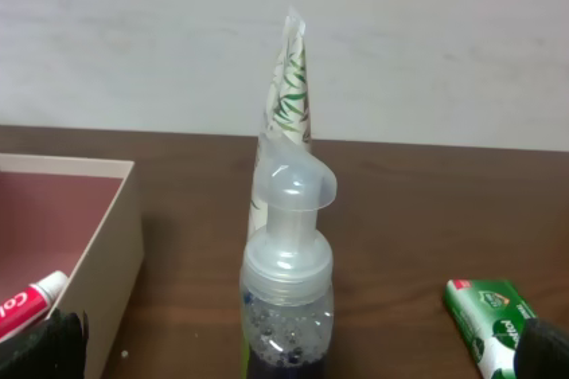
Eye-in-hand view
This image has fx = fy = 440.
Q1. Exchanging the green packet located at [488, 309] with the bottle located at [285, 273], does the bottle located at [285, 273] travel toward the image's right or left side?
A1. Right.

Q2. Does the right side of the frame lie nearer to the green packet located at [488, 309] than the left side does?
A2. Yes.

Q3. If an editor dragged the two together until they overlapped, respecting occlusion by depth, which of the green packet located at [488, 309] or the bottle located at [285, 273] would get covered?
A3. The green packet.

